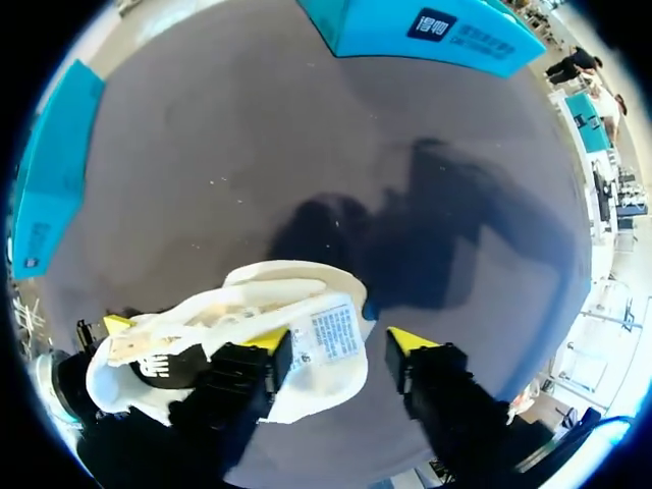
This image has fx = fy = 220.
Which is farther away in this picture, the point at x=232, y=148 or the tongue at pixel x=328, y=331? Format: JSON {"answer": "point at x=232, y=148"}
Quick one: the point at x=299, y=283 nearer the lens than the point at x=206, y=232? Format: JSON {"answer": true}
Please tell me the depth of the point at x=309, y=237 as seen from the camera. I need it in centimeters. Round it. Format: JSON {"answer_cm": 18}
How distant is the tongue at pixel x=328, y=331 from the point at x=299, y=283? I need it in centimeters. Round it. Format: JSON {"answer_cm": 4}
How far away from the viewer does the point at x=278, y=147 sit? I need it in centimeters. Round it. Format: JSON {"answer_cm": 18}
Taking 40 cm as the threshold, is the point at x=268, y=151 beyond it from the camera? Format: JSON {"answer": false}
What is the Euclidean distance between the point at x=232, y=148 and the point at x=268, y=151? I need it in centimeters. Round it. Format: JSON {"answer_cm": 4}
